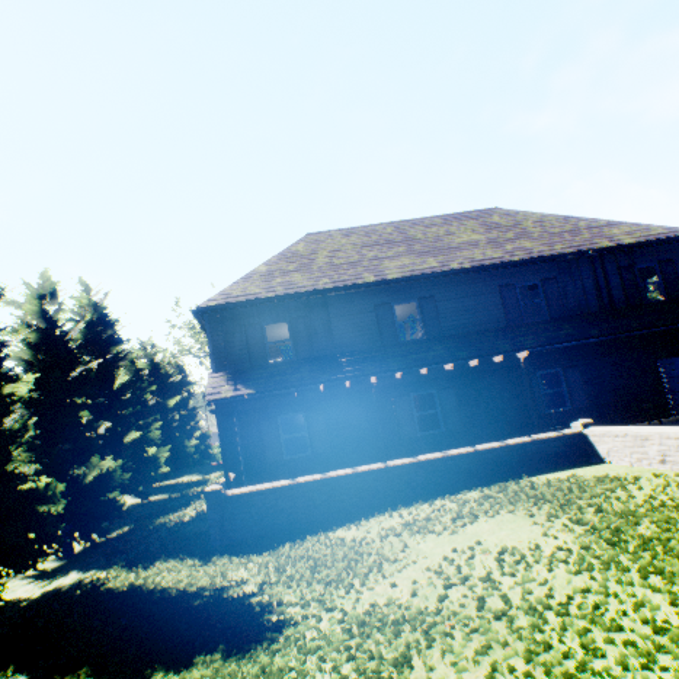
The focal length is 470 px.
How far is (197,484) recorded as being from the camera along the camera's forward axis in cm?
2390

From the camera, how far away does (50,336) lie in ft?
55.1

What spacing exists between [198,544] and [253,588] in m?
4.73

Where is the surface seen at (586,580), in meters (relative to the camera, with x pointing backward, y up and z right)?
(-5.91, -2.98, 3.00)

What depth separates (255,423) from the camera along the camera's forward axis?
16.6 m

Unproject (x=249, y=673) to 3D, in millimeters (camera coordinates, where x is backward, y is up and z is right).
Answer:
(-5380, -4051, -1101)

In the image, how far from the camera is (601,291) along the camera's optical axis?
19608mm

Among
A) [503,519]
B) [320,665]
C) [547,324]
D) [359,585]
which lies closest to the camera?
[320,665]

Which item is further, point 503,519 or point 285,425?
point 285,425

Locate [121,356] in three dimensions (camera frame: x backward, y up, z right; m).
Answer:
(-23.18, -0.94, -11.40)

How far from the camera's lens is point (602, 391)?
18840 millimetres

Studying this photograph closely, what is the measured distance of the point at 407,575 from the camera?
726cm

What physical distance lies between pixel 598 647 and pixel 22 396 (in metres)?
13.6

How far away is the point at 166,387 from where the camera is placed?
33.3 meters

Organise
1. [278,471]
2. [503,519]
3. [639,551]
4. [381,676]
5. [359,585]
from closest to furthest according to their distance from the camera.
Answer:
[381,676], [639,551], [359,585], [503,519], [278,471]

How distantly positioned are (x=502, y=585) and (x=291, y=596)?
342 centimetres

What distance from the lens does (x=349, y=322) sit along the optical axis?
58.5 feet

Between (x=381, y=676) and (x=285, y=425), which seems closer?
(x=381, y=676)

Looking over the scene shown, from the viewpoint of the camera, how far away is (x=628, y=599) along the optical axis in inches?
208

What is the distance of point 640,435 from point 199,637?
10.2 metres

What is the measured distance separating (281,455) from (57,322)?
10.6 meters

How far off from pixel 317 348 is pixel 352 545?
29.9 ft

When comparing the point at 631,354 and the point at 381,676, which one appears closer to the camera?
the point at 381,676
